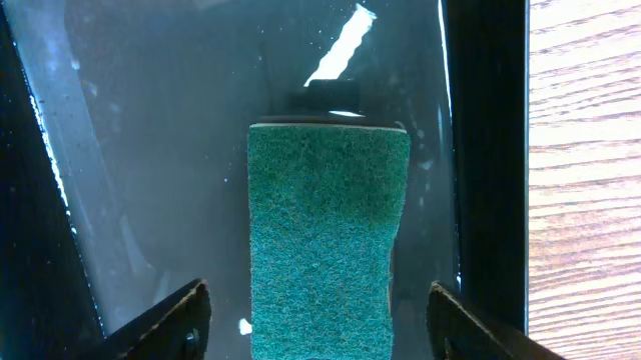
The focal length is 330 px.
Please report the distance between the fingertips and the green sponge located at 328,170.
=> ~0.039 metres.
